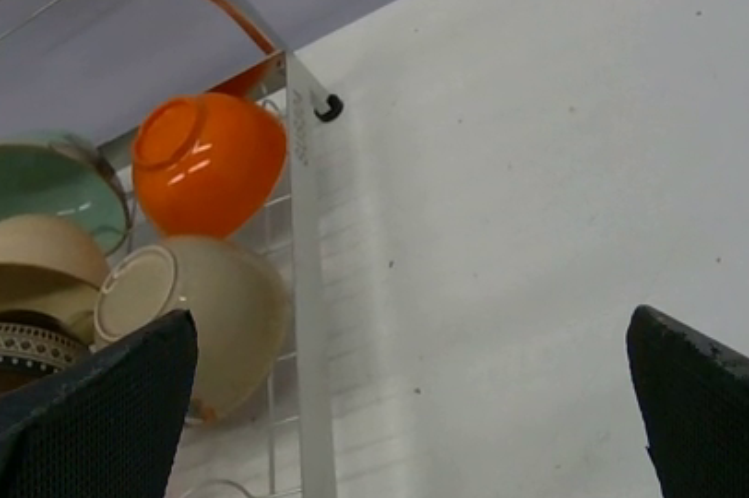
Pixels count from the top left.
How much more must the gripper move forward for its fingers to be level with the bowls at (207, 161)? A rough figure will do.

24 cm

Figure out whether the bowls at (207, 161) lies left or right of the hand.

Left

